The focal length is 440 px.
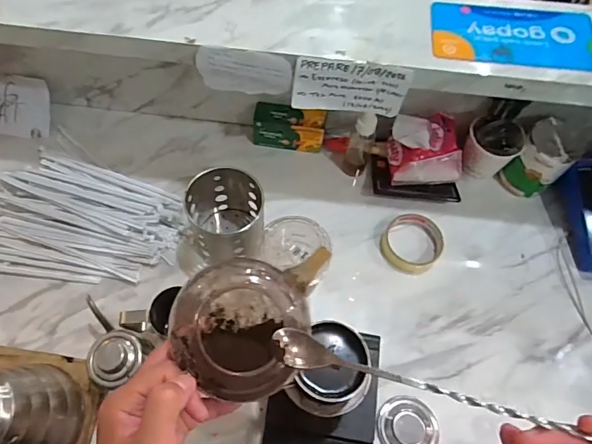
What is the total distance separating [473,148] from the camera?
663mm

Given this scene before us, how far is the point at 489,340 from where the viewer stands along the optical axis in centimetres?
60.9

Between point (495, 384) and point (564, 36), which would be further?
point (495, 384)

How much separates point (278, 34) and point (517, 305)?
482 millimetres

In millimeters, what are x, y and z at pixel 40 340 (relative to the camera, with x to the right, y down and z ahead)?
(-346, 160, 562)

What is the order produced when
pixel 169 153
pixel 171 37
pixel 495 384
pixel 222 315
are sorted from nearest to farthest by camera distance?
1. pixel 222 315
2. pixel 171 37
3. pixel 495 384
4. pixel 169 153

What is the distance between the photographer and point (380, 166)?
0.70 m

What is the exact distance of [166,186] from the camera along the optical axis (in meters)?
0.68

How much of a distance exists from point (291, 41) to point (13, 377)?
1.601 feet

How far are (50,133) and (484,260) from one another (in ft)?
2.38

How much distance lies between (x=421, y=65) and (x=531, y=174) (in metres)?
0.29

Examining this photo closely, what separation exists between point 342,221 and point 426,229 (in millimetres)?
125

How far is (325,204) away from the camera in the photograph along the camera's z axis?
67.2cm

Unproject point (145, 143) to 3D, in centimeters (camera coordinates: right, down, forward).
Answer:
(-25.5, -13.3, 71.8)

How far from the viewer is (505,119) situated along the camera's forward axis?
64.0 cm

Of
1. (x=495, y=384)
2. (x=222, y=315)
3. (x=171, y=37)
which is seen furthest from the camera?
(x=495, y=384)

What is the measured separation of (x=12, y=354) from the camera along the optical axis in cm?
54.3

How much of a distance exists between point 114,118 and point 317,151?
0.35 metres

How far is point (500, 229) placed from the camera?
69.0 cm

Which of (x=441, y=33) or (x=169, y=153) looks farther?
(x=169, y=153)

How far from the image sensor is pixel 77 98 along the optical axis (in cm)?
72.2

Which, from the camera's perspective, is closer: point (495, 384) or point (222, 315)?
point (222, 315)

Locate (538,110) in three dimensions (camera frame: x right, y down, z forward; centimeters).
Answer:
(33.5, -15.6, 63.5)
